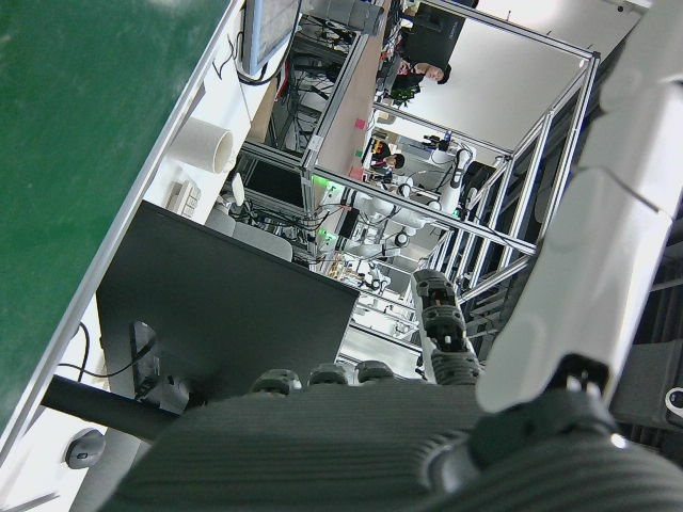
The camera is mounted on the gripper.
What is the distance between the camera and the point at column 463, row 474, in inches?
3.0 inches

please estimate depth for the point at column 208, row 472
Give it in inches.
3.2 inches

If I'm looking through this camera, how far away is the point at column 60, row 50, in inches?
6.7 inches

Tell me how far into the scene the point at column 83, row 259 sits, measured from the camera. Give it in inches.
9.3 inches

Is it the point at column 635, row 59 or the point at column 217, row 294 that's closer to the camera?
The point at column 635, row 59

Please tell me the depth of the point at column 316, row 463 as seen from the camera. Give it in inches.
3.2 inches

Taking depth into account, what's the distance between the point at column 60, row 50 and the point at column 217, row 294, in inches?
15.9 inches

